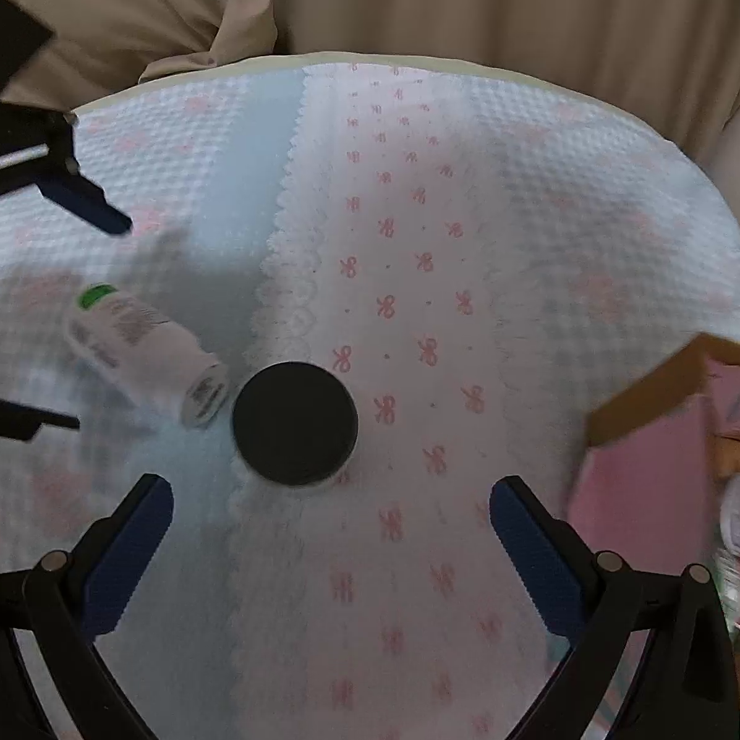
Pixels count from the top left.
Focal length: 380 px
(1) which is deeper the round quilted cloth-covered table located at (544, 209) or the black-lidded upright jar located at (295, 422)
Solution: the round quilted cloth-covered table
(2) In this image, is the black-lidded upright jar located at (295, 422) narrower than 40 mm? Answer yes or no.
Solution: no
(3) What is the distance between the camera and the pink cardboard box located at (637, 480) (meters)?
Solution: 0.116 m
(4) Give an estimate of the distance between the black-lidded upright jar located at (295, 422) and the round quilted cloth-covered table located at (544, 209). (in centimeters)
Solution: 25.3 cm
